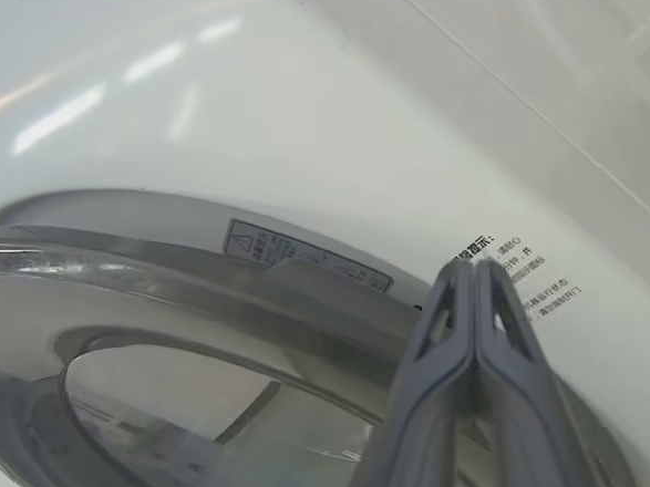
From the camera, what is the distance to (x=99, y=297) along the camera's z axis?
0.225m

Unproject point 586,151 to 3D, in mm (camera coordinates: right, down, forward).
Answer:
(106, -37, 208)

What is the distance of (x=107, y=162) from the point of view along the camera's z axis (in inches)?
9.24

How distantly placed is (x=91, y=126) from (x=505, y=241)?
0.160 meters

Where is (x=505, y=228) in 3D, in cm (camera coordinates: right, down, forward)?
(5.8, -0.4, 17.2)

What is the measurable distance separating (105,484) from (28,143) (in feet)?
1.073

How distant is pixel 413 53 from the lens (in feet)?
0.575

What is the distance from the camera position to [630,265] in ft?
0.577

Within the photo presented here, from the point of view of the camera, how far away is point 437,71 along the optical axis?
178 millimetres

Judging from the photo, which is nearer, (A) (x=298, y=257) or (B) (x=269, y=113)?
(B) (x=269, y=113)

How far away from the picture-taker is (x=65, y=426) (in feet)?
1.463

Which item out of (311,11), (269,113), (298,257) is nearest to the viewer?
(311,11)

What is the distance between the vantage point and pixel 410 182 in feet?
0.584

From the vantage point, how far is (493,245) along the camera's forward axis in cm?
17.7

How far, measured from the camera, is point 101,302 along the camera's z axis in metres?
0.227

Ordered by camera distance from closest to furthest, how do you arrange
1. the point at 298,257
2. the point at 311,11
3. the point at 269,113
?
1. the point at 311,11
2. the point at 269,113
3. the point at 298,257

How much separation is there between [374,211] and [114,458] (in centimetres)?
37.2

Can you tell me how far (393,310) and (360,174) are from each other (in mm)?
53

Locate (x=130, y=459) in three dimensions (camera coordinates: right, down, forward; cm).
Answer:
(-14.2, 16.2, 47.0)

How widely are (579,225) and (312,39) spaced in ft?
0.345

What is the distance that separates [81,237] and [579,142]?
0.198 m

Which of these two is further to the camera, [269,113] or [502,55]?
[502,55]

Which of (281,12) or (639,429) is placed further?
(639,429)
